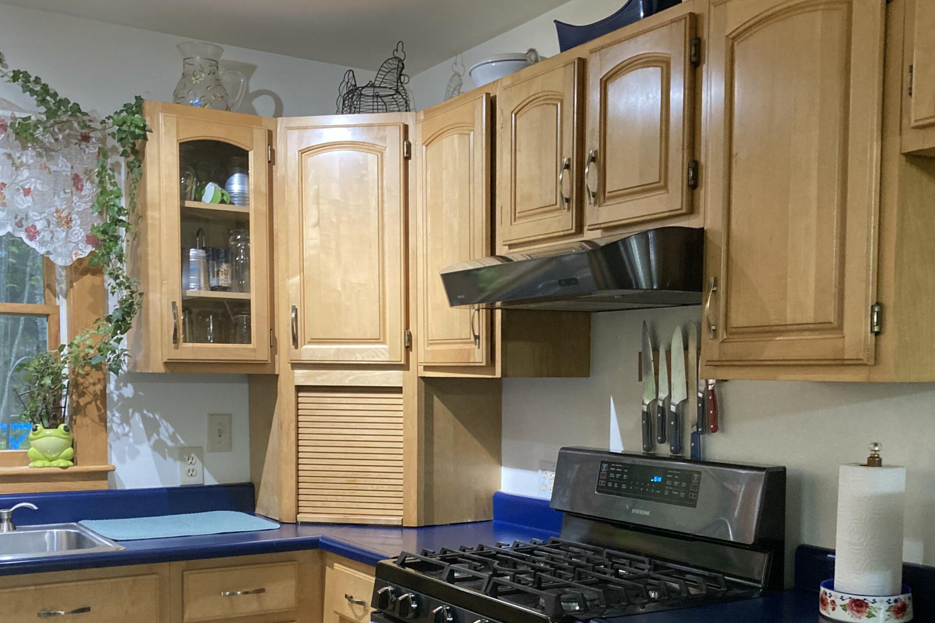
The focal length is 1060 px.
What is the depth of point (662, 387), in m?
2.673
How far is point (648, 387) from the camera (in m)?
2.718
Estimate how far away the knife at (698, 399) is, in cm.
259.4
